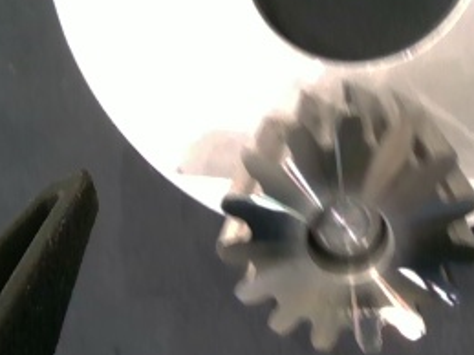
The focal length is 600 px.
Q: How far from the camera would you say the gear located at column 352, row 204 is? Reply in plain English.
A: The distance between the lens and the gear located at column 352, row 204 is 10.4 cm.
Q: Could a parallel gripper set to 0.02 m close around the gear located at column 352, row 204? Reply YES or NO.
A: NO
